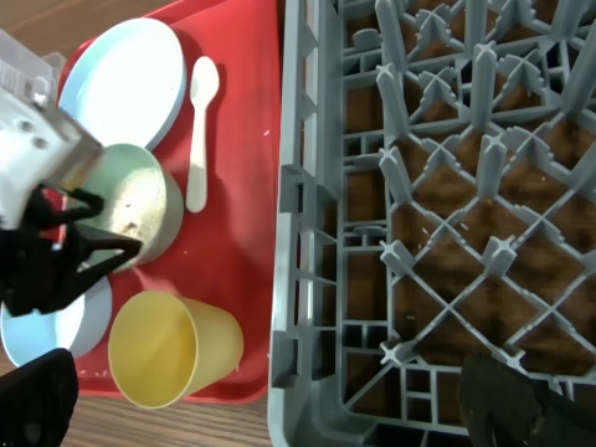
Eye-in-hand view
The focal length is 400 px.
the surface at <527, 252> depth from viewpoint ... 27.0 centimetres
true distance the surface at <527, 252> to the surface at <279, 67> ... 24.7 centimetres
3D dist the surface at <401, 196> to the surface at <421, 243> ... 3.7 centimetres
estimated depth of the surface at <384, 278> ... 29.4 centimetres
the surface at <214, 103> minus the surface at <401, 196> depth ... 11.0 centimetres
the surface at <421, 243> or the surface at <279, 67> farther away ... the surface at <279, 67>
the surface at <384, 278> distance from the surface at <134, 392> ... 18.8 centimetres
